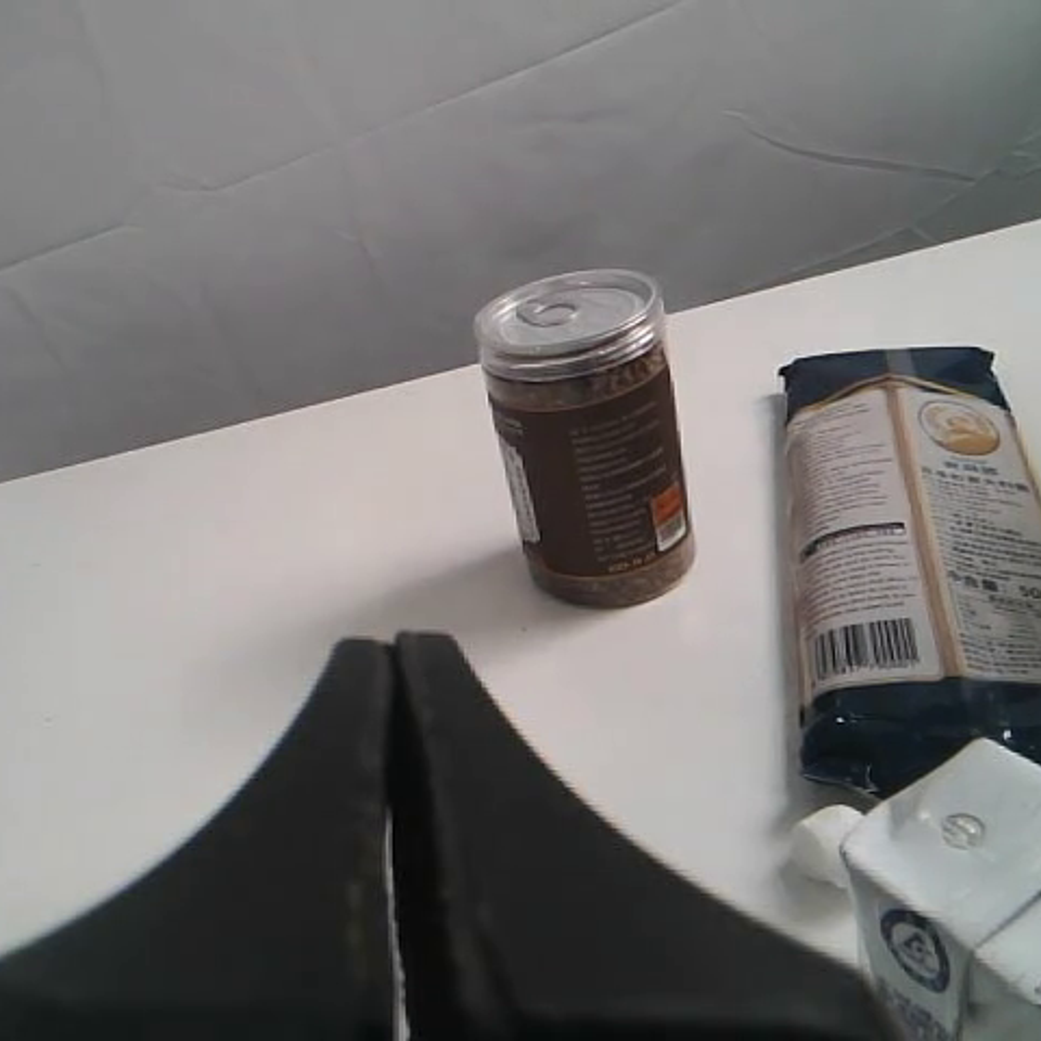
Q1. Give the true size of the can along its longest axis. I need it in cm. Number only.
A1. 13.2

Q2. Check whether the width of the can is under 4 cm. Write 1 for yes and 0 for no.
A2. 0

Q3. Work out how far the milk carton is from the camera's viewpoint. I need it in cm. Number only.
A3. 20.9

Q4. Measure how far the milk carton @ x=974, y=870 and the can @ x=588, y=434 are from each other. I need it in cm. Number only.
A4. 19.7

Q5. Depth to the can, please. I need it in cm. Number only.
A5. 37.9

